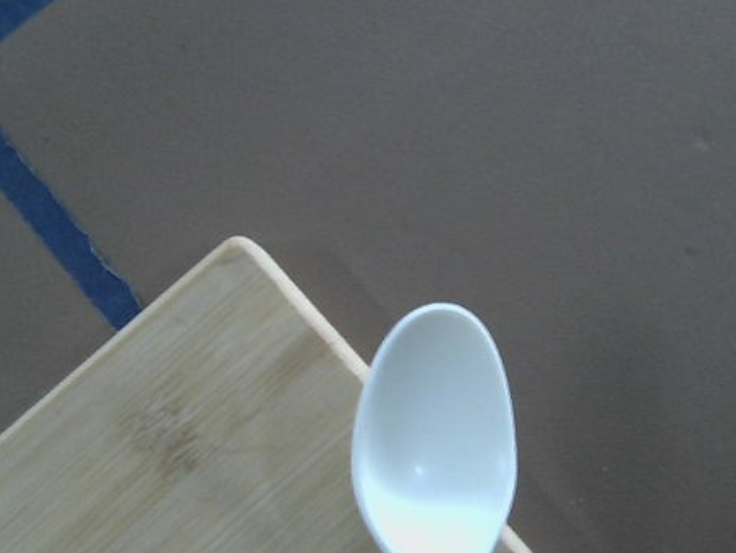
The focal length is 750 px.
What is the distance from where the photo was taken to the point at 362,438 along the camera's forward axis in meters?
0.15

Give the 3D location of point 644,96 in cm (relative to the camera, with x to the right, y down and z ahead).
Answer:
(7.2, -4.7, 19.7)

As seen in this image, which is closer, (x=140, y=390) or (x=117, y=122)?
(x=140, y=390)

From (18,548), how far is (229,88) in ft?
0.40

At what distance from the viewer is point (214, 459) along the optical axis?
174 millimetres

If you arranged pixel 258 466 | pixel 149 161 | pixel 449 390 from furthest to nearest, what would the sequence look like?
1. pixel 149 161
2. pixel 258 466
3. pixel 449 390

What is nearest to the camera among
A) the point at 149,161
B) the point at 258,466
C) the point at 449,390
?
the point at 449,390

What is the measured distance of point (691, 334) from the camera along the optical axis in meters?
0.19

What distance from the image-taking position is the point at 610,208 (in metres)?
0.19

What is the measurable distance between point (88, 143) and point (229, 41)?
0.04 m

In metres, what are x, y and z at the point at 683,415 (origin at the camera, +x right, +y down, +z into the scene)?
(0.080, 0.035, 0.188)

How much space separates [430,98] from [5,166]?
108mm

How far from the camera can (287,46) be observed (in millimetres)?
197

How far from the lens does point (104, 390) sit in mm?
175

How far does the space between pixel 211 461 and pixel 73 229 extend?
0.224 ft

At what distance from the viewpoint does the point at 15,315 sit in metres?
0.19

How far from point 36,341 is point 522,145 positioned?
0.13 meters

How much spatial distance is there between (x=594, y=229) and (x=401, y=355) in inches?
2.79

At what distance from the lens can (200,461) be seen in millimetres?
174

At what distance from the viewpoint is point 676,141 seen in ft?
0.64

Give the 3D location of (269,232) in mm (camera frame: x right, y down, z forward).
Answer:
(-25, -11, 192)

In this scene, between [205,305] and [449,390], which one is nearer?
[449,390]
